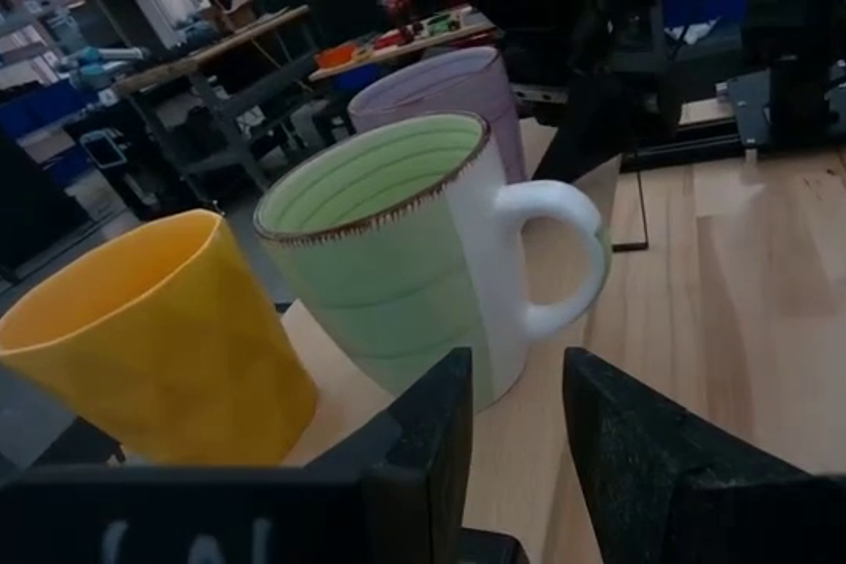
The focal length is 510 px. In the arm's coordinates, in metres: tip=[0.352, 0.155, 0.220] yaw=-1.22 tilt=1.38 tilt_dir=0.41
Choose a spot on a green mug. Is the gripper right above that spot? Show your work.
Green mug: at (390, 220)
Going straight down, the gripper lands: below the picture
Offset right in the picture ~ -0.029 m
Offset up in the picture ~ 0.047 m
Picture right, in the arm's axes = (cos(yaw), sin(yaw)) = (cos(-1.22), sin(-1.22)) = (0.344, -0.939)
Picture up, in the arm's axes = (-sin(yaw), cos(yaw)) = (0.939, 0.344)
Move = offset right * picture right + offset up * picture up = -0.029 * (0.344, -0.939) + 0.047 * (0.939, 0.344) = (0.034, 0.043) m
Goal = tip + move = (0.352, 0.155) + (0.034, 0.043) = (0.386, 0.198) m
Length of the move = sqrt(0.034**2 + 0.043**2) = 0.055 m
Lined up (within 0.02 m)? 0.055 >= 0.02, so no
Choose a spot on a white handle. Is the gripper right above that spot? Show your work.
White handle: at (541, 198)
Going straight down, the gripper lands: below the picture
Offset right in the picture ~ 0.012 m
Offset up in the picture ~ 0.069 m
Picture right, in the arm's axes = (cos(yaw), sin(yaw)) = (cos(-1.22), sin(-1.22)) = (0.344, -0.939)
Picture up, in the arm's axes = (-sin(yaw), cos(yaw)) = (0.939, 0.344)
Move = offset right * picture right + offset up * picture up = 0.012 * (0.344, -0.939) + 0.069 * (0.939, 0.344) = (0.069, 0.012) m
Goal = tip + move = (0.352, 0.155) + (0.069, 0.012) = (0.421, 0.167) m
Length of the move = sqrt(0.069**2 + 0.012**2) = 0.070 m
Lined up (within 0.02 m)? 0.070 >= 0.02, so no
